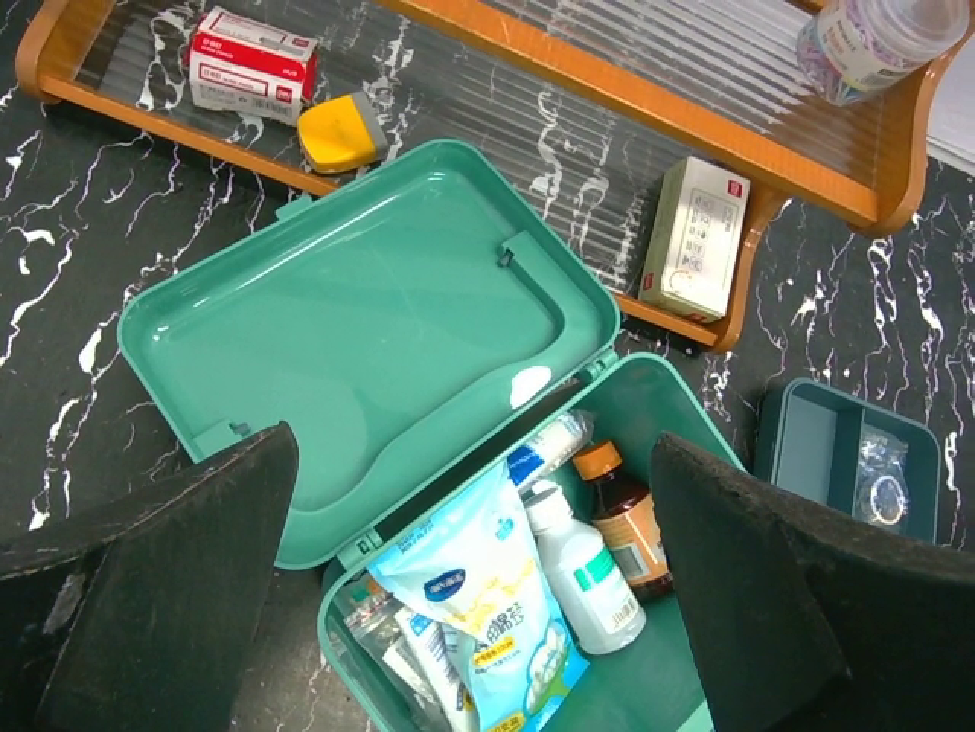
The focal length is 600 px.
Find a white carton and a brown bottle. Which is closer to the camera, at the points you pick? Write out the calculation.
White carton: at (692, 252), depth ≈ 43.0 cm
Brown bottle: at (625, 519), depth ≈ 37.2 cm
Comparison: 37.2 < 43.0
Answer: brown bottle
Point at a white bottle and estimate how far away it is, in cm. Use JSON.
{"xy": [607, 618], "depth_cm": 35.4}
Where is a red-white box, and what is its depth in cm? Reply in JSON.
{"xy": [252, 67], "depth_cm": 37.2}
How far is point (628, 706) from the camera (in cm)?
31.1
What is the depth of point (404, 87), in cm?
44.0
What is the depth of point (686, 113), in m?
0.30
